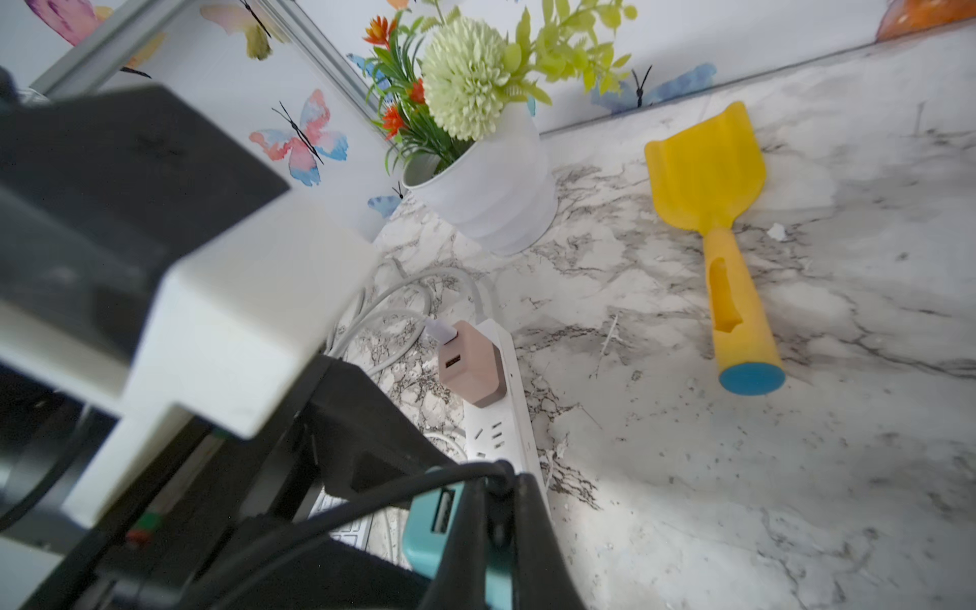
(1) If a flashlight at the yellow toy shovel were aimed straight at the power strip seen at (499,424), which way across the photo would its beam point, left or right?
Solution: left
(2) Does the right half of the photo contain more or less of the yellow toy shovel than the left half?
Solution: more
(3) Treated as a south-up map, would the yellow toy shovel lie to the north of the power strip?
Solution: no
